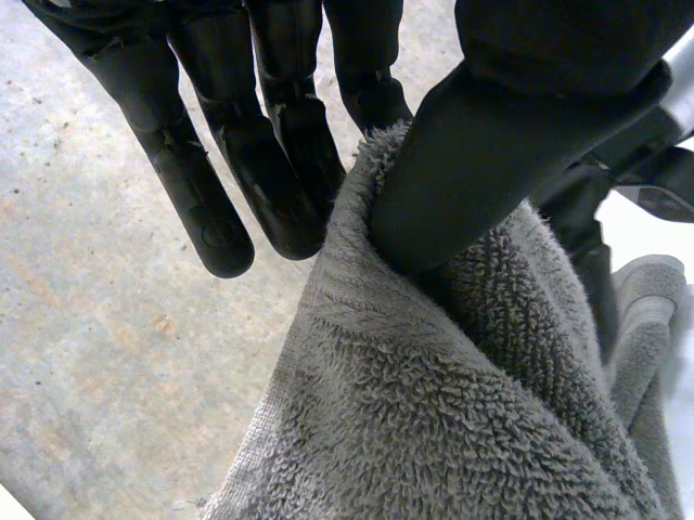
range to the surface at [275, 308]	0.779m
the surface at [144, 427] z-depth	0.697m
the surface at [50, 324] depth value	0.693m
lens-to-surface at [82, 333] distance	0.701m
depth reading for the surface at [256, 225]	0.794m
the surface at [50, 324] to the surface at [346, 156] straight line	0.605m
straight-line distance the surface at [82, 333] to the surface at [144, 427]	0.187m
